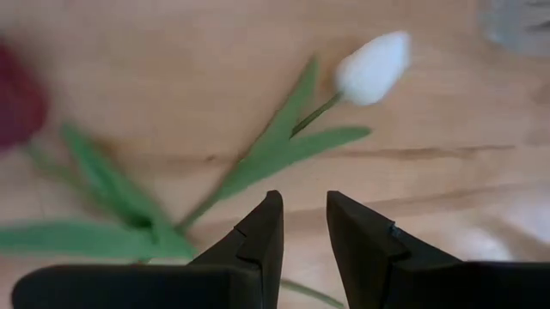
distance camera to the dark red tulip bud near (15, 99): 130 mm
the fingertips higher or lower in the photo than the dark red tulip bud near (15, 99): Lower
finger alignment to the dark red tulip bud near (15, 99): Left: 134 mm / up: 37 mm
